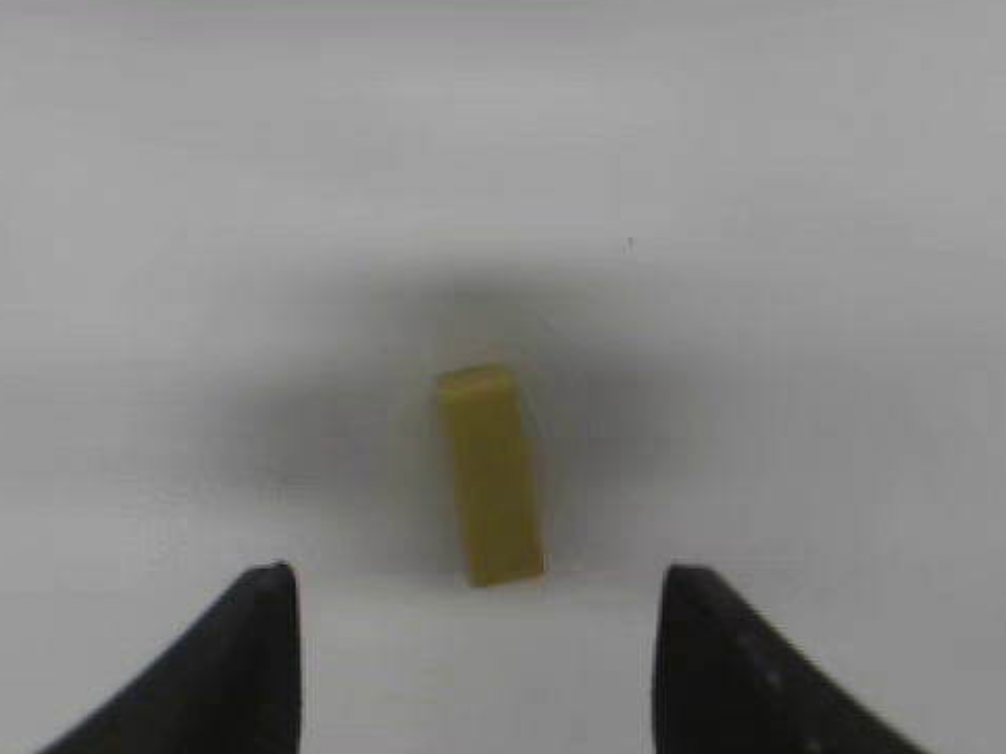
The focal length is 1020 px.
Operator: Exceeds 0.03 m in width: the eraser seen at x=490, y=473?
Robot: no
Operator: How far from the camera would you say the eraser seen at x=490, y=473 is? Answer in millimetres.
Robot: 163 mm
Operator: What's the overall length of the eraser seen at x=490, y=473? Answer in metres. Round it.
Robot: 0.04 m
